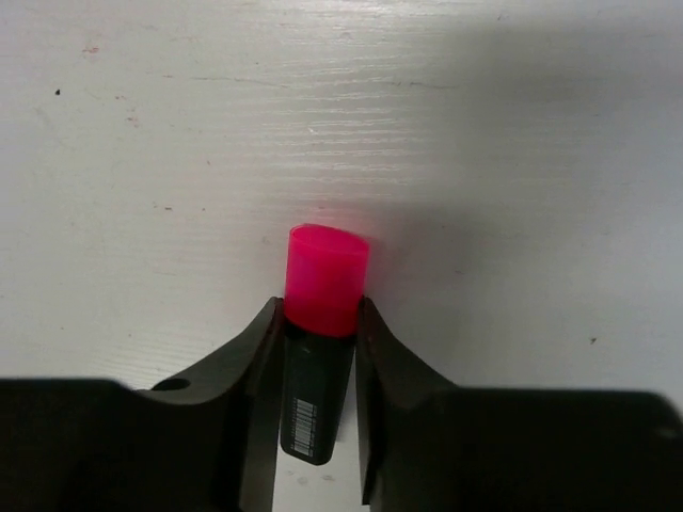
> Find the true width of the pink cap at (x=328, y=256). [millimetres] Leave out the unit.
25
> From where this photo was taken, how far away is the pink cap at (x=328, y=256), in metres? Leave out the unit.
0.127
